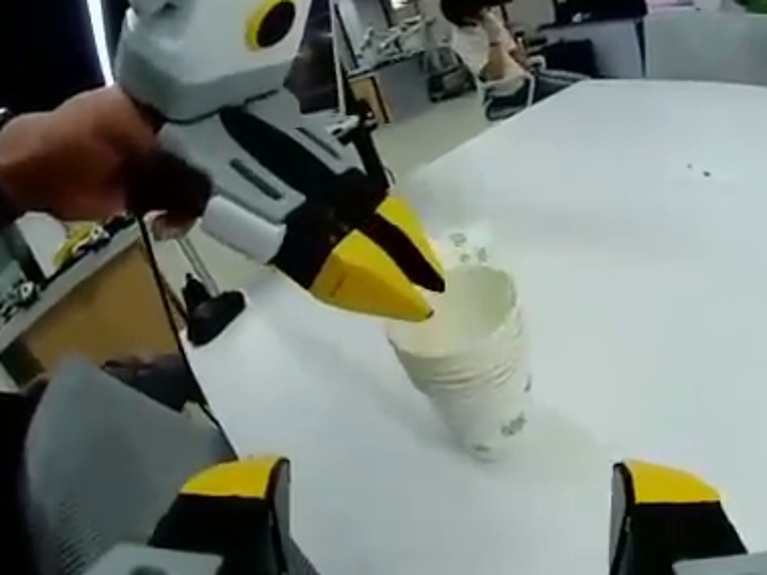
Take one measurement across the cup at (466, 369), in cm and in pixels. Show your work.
Actual size ≈ 6.4 cm
Edge pixels: (429, 398), (522, 327)
Size in the image = √((522 - 429)² + (398 - 327)²) = 117 px
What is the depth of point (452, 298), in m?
0.253
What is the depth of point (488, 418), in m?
0.237
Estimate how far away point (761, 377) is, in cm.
23.6
